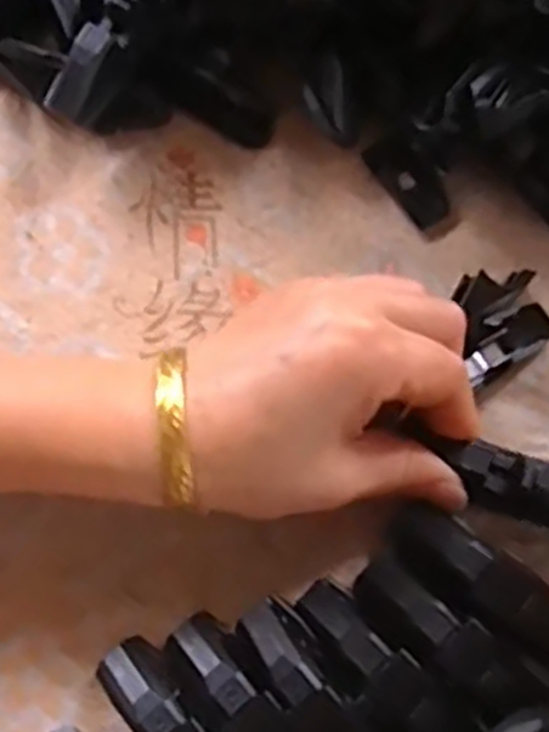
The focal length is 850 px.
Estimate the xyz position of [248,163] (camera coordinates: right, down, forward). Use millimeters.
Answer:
(-11, -83, 349)

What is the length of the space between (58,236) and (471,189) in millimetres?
165

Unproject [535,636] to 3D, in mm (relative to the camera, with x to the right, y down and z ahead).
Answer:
(83, 86, 267)

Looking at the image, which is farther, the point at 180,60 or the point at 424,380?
the point at 180,60

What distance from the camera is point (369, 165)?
341mm

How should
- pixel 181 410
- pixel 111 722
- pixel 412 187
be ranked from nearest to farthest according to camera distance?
pixel 181 410 → pixel 111 722 → pixel 412 187

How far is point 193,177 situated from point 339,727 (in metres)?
0.21

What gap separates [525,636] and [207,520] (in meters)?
0.11

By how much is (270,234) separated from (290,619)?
0.486 feet

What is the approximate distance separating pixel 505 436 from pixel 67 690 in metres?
0.18

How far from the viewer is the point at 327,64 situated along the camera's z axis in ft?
1.07

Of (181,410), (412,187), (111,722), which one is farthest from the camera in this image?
(412,187)

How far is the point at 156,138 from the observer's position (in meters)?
0.35

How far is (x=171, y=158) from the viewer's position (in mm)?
350

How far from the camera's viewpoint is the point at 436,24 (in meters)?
0.31

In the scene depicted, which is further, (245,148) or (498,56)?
(245,148)

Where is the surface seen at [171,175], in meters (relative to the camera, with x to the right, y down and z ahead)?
(-0.042, -0.078, 0.346)

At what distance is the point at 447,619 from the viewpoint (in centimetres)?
27.2

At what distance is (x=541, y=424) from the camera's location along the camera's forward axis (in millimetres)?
308

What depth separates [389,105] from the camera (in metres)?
0.33

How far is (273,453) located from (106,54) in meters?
0.17

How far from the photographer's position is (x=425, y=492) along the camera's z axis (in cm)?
28.3

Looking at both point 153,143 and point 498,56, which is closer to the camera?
point 498,56
